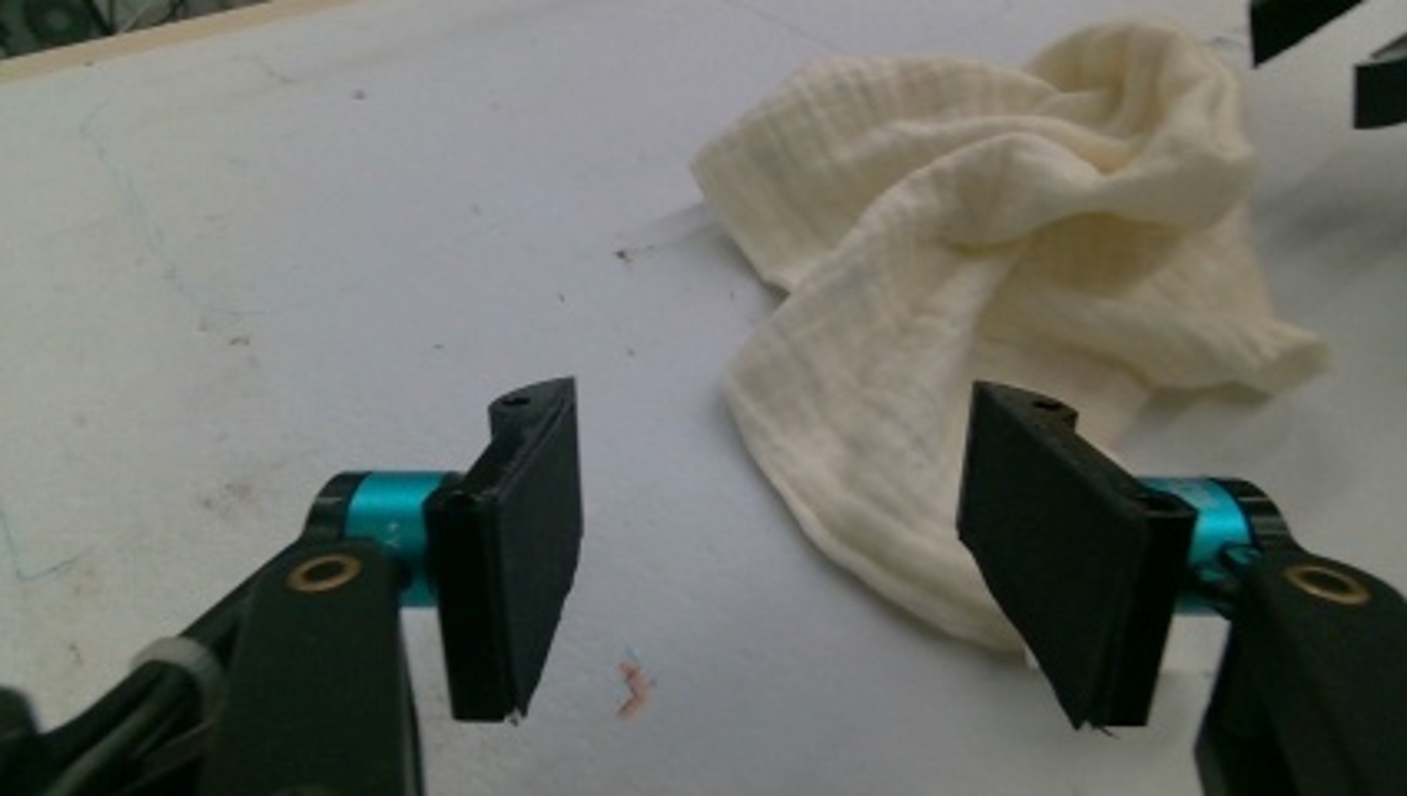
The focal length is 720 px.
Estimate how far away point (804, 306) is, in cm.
18.8
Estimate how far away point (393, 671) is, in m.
0.056
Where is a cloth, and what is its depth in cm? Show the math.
Pixel: (1000, 280)
Edges: (734, 422), (1251, 252)
Size in pixels = √((1251 - 734)² + (422 - 252)²) = 544 px
Actual size ≈ 15.4 cm
Distance from the camera = focal length × actual size / size in pixels = 720 × 15.4 / 544 = 20.4 cm
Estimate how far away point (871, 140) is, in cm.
22.1
